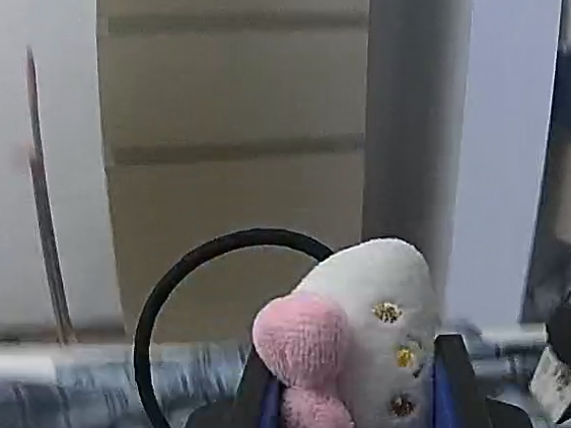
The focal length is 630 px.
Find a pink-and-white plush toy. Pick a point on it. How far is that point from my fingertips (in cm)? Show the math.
Where the fingertips would meet: at (356, 354), depth ≈ 13.1 cm
Pink-and-white plush toy: at (349, 342), depth ≈ 11.1 cm
Ahead = object depth - fingertip depth = 11.1 - 13.1 = -2.0 cm
Right of the fingertips ≈ -0.1 cm
Down from the fingertips ≈ -0.8 cm
Straight-line distance = √(ahead² + right² + down²) = √((-2.0)² + (-0.1)² + (-0.8)²) = 2.2 cm
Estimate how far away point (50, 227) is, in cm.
129.3
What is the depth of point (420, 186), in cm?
163.8
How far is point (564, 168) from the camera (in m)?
1.570
